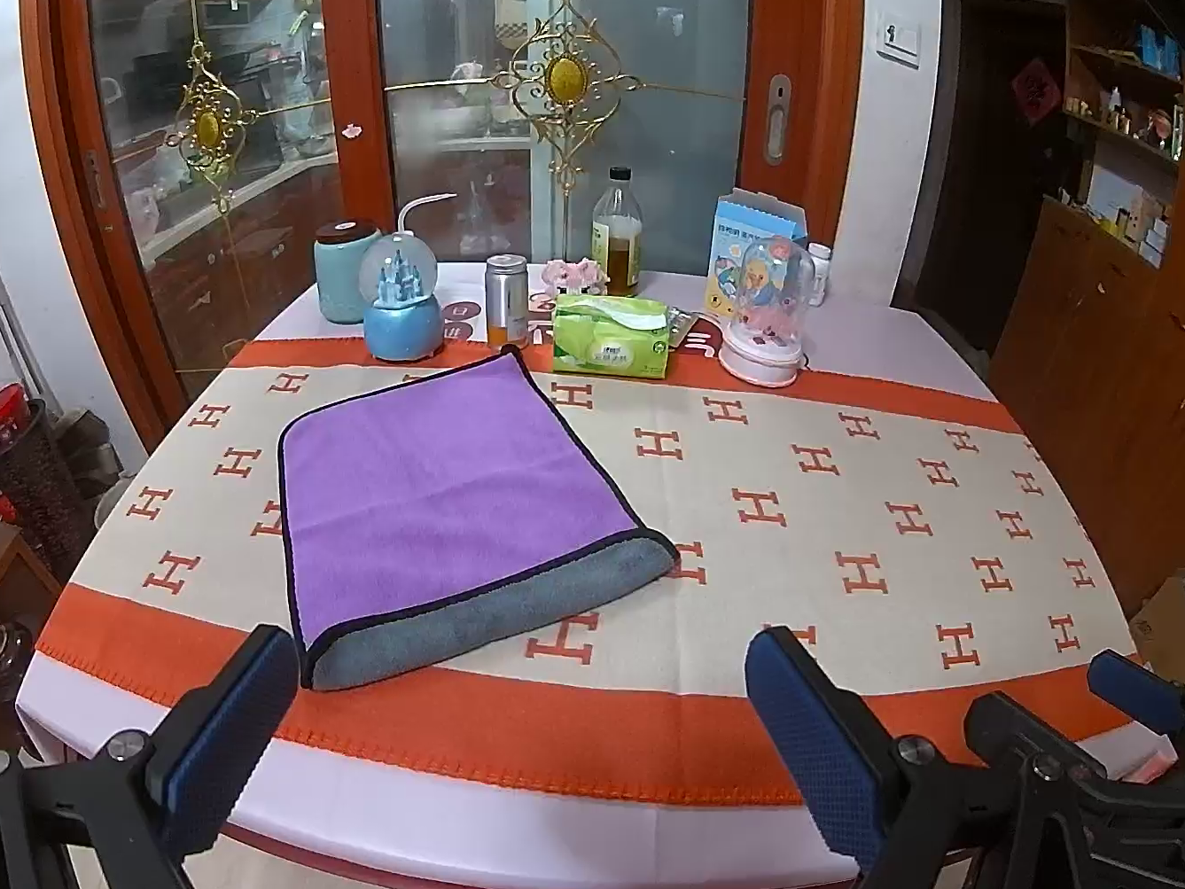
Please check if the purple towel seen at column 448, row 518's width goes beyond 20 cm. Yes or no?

Yes

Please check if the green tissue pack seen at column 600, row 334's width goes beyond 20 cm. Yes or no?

No

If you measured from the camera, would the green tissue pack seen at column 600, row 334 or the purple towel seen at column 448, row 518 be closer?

purple towel

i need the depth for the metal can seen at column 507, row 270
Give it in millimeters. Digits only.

613

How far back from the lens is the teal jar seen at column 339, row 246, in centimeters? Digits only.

67.1

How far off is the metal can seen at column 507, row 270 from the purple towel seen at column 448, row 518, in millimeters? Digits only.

322

